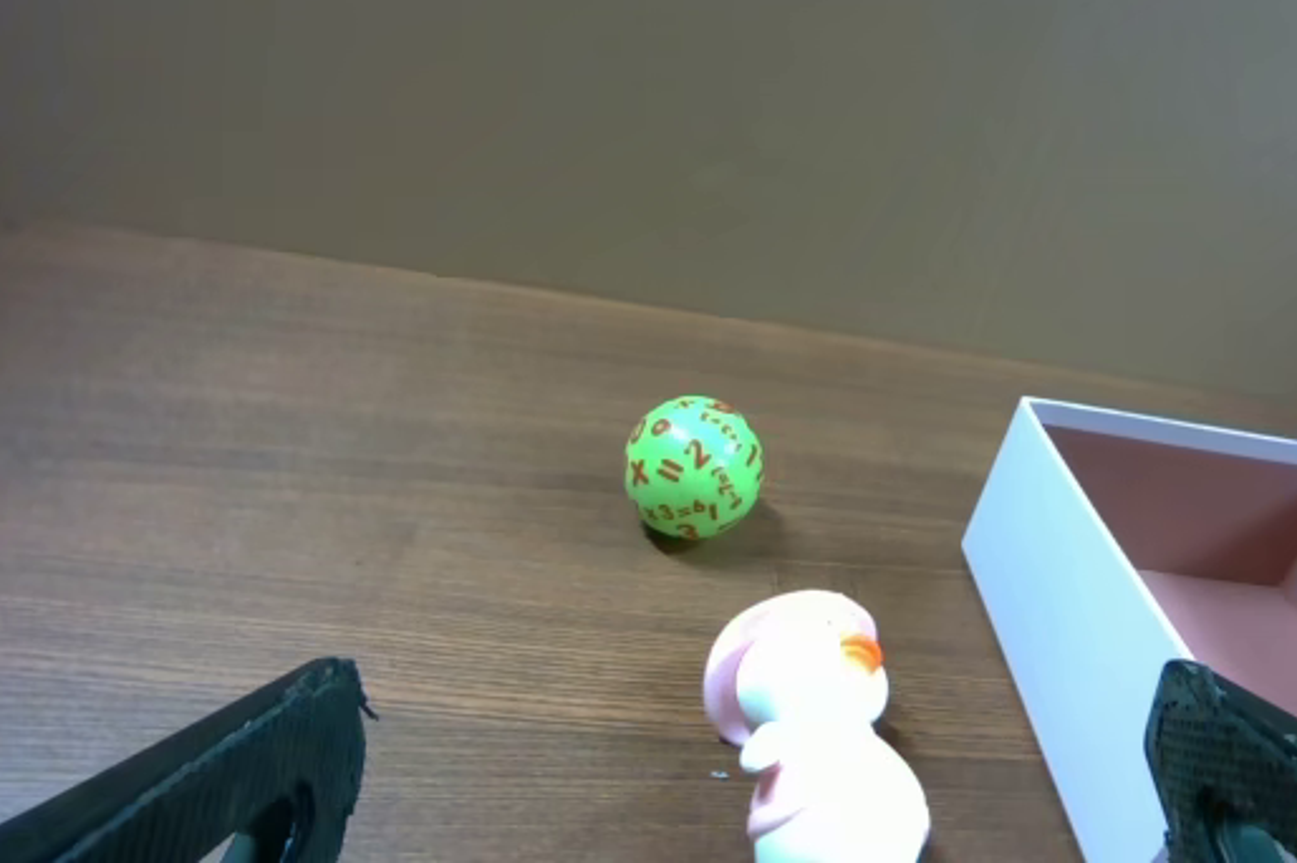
gripper aperture needed for the green ball located at <695, 457>? Round it. Write numbers in words. -> six centimetres
Which one is more in the foreground, the green ball located at <695, 457> or the pink hat located at <801, 606>? -> the pink hat
